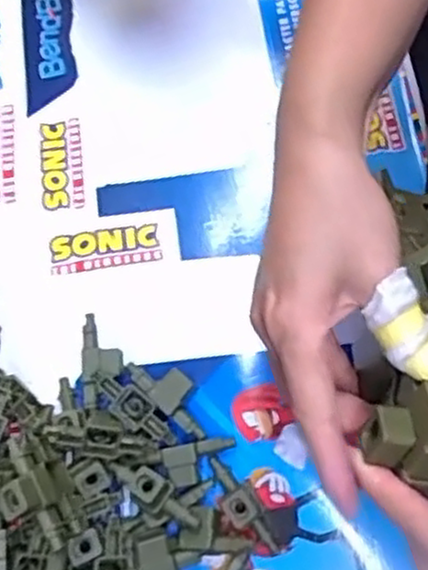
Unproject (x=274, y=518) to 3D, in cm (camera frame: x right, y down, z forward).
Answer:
(3.9, 14.4, 47.3)

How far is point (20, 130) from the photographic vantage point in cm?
57.0

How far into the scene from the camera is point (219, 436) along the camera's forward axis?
486 mm

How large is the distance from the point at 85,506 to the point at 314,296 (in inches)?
10.10

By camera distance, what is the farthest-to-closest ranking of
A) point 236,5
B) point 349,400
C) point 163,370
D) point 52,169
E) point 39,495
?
point 236,5 → point 52,169 → point 163,370 → point 39,495 → point 349,400

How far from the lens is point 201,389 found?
19.41 inches

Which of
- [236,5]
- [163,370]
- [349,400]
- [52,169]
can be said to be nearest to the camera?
[349,400]

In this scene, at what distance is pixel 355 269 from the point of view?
10.93 inches

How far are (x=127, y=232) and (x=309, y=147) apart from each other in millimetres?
279

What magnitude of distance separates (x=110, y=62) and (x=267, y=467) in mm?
373

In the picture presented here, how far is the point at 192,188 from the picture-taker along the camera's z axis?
54.7cm

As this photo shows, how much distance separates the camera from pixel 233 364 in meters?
0.498

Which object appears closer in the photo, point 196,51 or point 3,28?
point 3,28

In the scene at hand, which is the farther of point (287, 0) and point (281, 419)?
point (287, 0)

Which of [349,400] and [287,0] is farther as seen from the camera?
[287,0]

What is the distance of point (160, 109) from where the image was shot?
70.6cm

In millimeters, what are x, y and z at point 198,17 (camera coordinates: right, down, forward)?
(-14, -239, 641)

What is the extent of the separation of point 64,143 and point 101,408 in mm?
202

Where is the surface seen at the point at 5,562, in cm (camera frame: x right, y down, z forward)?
(-11.5, 15.4, 45.0)

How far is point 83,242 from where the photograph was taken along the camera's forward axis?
1.751 feet

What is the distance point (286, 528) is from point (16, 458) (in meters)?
0.167

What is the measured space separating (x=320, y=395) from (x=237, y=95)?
51.7 cm

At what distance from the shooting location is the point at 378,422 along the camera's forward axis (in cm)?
27.7
